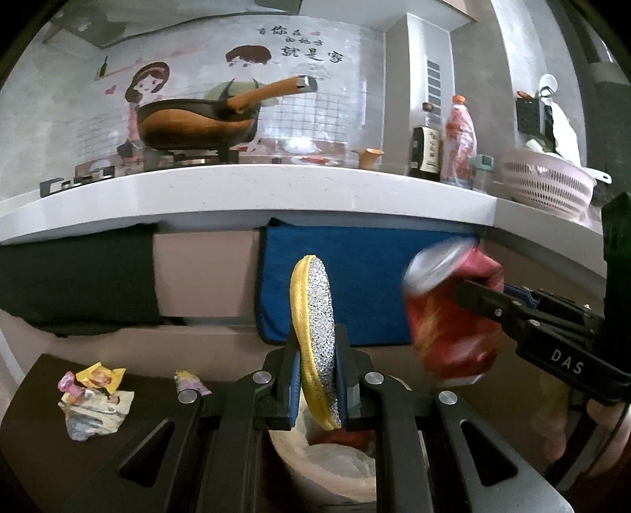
**Question:** How far does the camera sit from the can at (453, 315) in cm? Tell me briefly.
**Answer:** 16.5 cm.

**Question:** Which one is closer up, the surface at (368, 285) or the surface at (355, 370)? Answer in a sentence.
**Answer:** The surface at (355, 370) sits closer.

**Question:** depth of the blue cloth at (363, 276)
Give it in cm. Answer in a sentence.
**Answer:** It's 34.3 cm away.

**Question:** Estimate the distance between the camera and the surface at (303, 133). Give it in cm. Answer in a sentence.
**Answer:** The surface at (303, 133) sits about 75.3 cm away.

**Question:** What's the distance to the surface at (348, 440) from the camera position in cm? Answer in a sentence.
**Answer:** It's 27.3 cm away.

**Question:** Let me know the depth of the surface at (174, 125). Give it in cm. Answer in a sentence.
**Answer:** I'd say 34.5 cm.

**Question:** Find the distance between the surface at (274, 106) and the camera. Give it in cm. Tell me briefly.
**Answer:** Close to 69.5 cm.

